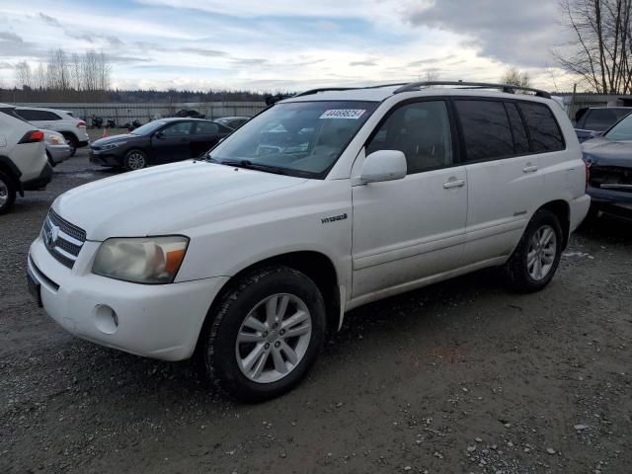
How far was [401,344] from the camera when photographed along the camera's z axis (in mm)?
3818

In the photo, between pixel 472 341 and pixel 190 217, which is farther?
pixel 472 341

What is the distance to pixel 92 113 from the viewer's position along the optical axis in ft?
129

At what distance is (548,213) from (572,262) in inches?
60.6

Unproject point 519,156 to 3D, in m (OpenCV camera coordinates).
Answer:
(1.67, -0.66, 4.40)

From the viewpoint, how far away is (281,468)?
8.29ft

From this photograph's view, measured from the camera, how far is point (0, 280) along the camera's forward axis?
504cm

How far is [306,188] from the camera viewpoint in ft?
10.2

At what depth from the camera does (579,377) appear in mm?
3391

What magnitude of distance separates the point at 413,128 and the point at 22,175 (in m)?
6.82

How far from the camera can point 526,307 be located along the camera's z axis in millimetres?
4555

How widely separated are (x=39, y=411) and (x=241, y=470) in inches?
49.6

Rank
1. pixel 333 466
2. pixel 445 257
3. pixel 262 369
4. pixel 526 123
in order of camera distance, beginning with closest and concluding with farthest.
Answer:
pixel 333 466 < pixel 262 369 < pixel 445 257 < pixel 526 123

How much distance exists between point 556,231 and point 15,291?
488 centimetres

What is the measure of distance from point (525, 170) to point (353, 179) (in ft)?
6.10

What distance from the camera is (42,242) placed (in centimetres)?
341

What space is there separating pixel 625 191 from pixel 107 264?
5.91 m

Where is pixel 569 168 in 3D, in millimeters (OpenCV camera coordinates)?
(2255, -611, 4770)

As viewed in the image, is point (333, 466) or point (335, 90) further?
point (335, 90)

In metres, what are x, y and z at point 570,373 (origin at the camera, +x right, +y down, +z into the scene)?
(1.63, 0.88, 3.44)

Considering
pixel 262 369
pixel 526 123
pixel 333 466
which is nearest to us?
pixel 333 466

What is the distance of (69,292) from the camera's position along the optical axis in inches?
107

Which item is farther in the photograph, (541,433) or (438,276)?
(438,276)
